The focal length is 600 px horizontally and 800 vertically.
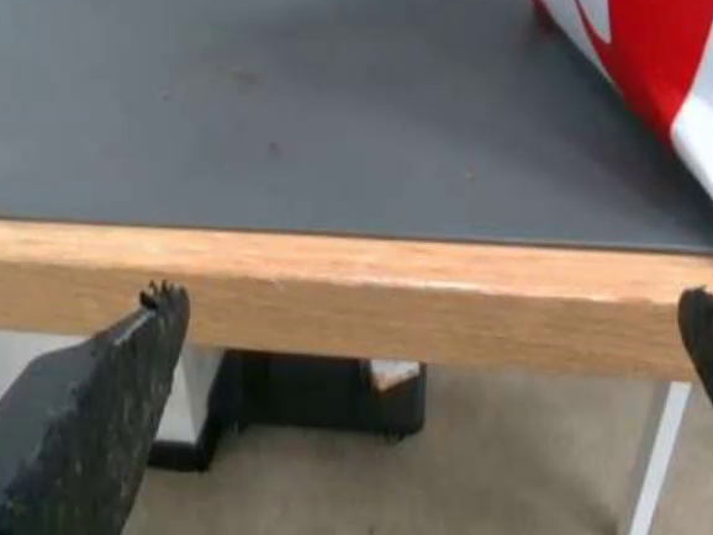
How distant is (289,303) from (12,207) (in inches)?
4.49

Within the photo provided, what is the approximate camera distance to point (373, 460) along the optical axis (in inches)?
49.00

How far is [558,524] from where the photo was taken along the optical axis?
111.5 centimetres

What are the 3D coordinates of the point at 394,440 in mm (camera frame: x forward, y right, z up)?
(1278, 83, -281)

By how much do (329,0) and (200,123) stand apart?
0.196 meters

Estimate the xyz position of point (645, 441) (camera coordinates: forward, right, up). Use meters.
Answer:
(0.965, 0.485, -0.219)

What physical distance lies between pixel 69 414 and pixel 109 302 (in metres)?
0.134

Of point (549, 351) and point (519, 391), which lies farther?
point (519, 391)

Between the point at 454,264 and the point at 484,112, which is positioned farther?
the point at 484,112

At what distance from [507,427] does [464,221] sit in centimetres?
115.0

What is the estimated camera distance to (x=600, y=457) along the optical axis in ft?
4.011

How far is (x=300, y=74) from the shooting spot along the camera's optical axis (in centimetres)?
33.3

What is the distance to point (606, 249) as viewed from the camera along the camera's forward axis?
0.206 metres

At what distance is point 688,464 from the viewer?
120.4cm

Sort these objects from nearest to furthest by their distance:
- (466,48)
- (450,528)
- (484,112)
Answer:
(484,112)
(466,48)
(450,528)

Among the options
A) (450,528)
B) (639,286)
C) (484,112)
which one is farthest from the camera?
(450,528)

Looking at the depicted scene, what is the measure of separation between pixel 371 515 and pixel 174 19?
0.906 meters

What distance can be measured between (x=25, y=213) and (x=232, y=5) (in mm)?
242

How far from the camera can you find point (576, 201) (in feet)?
0.744

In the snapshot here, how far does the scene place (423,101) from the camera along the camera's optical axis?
30.1cm

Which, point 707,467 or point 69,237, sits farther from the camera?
point 707,467

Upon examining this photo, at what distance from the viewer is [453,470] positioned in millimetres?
1219

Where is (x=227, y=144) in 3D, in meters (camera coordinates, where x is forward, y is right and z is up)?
(0.269, -0.056, 0.040)
